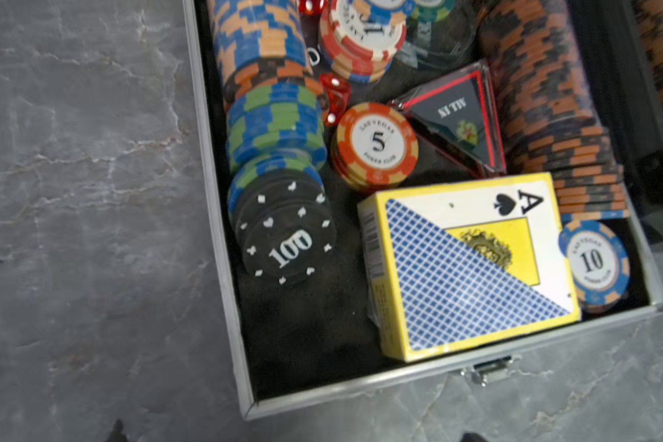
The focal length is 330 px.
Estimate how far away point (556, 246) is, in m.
0.150
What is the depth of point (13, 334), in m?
0.132
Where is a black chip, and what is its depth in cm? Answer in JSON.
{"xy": [286, 243], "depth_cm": 12.7}
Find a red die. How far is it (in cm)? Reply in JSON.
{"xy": [337, 91], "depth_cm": 14.8}
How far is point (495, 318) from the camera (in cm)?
13.9
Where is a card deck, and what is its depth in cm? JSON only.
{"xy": [470, 263], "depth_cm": 13.9}
